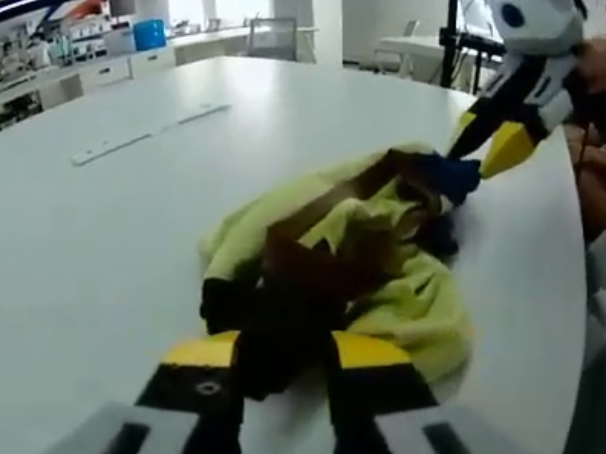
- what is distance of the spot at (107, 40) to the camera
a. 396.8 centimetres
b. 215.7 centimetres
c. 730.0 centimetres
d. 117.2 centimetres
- b. 215.7 centimetres
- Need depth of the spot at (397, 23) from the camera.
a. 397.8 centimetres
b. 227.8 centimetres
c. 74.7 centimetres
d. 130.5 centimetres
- a. 397.8 centimetres
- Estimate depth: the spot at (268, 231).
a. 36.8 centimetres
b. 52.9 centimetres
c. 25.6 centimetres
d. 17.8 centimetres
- d. 17.8 centimetres
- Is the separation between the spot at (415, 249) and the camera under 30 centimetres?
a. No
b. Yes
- b. Yes
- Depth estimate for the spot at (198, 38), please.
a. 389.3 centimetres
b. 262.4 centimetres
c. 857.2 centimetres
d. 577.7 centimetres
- b. 262.4 centimetres
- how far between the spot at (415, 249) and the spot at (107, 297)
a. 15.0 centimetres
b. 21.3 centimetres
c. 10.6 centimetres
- b. 21.3 centimetres
